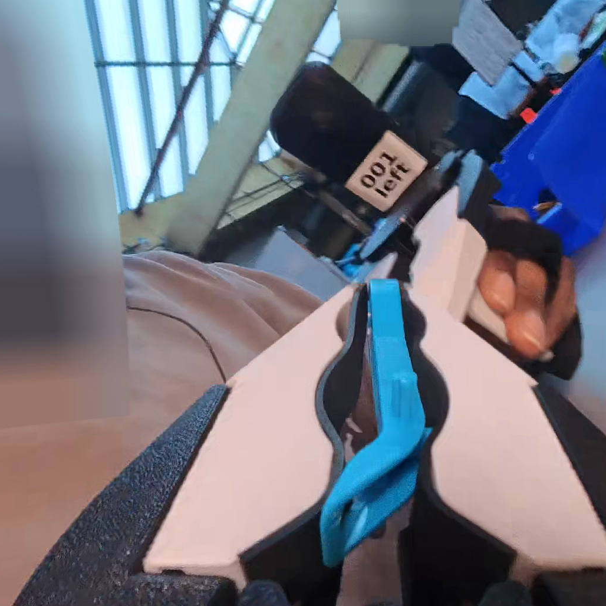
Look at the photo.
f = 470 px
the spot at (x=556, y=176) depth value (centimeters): 41.5
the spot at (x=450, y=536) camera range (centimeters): 6.5
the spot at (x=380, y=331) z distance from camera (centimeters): 11.4
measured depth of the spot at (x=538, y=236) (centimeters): 18.2
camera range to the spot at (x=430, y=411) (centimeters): 10.0
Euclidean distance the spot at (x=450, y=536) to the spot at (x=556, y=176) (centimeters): 43.9
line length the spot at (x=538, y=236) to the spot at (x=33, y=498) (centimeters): 24.6
